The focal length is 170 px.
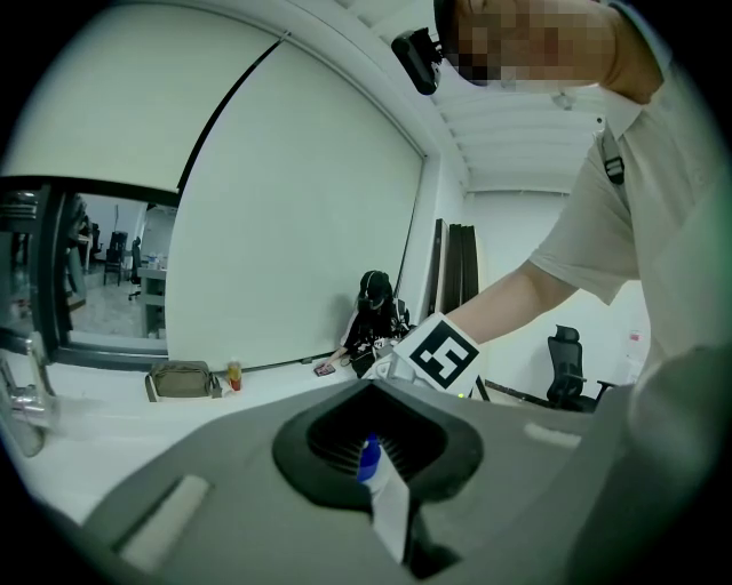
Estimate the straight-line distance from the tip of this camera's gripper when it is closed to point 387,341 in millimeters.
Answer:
1038

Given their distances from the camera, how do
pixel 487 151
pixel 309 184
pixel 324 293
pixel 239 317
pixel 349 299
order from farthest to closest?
pixel 487 151
pixel 349 299
pixel 324 293
pixel 309 184
pixel 239 317

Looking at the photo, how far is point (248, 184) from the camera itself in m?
0.648

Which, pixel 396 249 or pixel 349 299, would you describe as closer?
pixel 349 299

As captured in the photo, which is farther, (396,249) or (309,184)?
(396,249)

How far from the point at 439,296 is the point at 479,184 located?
1.902 m

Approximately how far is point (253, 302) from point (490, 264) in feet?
8.442

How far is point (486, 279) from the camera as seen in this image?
1.771 m

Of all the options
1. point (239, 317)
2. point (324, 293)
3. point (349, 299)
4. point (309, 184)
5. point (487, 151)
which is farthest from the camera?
point (487, 151)

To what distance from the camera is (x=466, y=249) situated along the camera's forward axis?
1.473 m

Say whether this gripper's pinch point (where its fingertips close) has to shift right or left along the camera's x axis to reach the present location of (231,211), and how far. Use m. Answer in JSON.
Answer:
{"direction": "left", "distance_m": 0.633}

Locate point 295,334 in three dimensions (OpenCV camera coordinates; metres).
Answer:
(-0.452, 0.259, 1.022)

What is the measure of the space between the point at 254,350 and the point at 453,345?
3.352 feet

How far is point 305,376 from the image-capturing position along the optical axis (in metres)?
1.006

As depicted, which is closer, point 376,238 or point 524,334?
point 376,238

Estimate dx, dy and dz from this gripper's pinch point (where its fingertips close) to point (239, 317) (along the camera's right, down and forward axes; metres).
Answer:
(-0.654, 0.068, 0.640)

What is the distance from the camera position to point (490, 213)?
6.616ft

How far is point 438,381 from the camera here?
153 mm

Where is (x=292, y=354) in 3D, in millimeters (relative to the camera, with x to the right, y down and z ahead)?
(-487, 399, 1027)

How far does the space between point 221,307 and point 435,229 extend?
1787 mm

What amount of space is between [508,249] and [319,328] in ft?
7.955

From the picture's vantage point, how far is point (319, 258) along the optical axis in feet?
3.414

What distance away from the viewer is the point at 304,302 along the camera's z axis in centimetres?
102.7

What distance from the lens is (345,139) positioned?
3.115ft

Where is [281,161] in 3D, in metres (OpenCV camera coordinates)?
(-0.453, -0.698, 0.725)

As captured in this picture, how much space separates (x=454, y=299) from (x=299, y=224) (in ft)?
4.697

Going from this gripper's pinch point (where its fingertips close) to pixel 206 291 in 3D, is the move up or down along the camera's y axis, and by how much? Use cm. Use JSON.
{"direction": "up", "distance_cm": 5.9}
